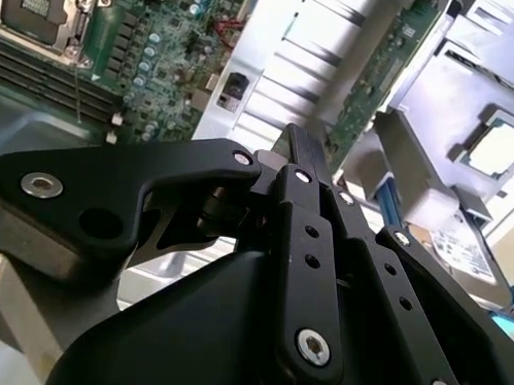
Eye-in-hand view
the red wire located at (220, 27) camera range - 32.0 centimetres.
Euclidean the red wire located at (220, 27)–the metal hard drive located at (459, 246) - 26.8 centimetres.
